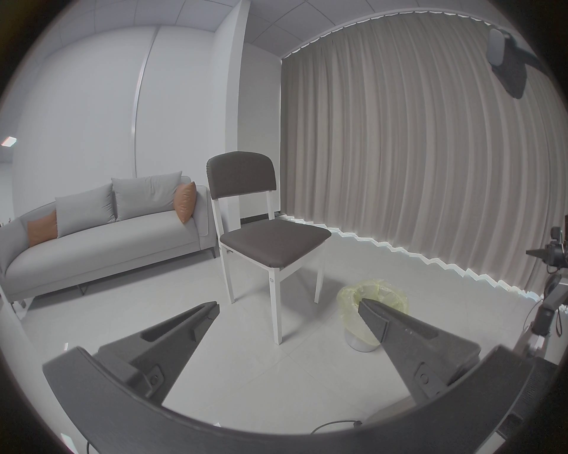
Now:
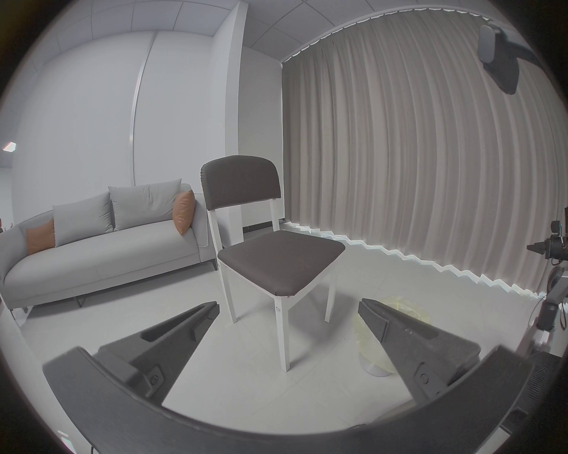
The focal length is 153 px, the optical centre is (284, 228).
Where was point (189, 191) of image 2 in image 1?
[191, 183]
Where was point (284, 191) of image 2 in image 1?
[280, 184]
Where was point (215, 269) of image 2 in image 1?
[214, 257]
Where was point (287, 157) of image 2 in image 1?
[284, 152]
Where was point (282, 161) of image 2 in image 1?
[279, 156]
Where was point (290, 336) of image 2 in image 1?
[283, 314]
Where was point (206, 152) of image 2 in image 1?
[206, 146]
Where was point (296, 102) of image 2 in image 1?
[294, 98]
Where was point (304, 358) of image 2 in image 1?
[295, 333]
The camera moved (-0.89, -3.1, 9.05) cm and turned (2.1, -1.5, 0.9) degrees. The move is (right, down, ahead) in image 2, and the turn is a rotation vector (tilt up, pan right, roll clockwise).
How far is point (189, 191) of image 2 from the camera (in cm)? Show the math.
In image 1: (191, 183)
Lens distortion: too large to triangulate
Depth ≈ 89.9 cm
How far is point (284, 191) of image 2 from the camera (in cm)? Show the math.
In image 1: (280, 184)
Lens distortion: small
Without the rotation = (280, 184) rotated by (-2.1, 1.5, -0.9) degrees = (283, 190)
Parallax in x = 283 − 284 = -1 px, too small to triangulate
Depth ≈ 242.3 cm
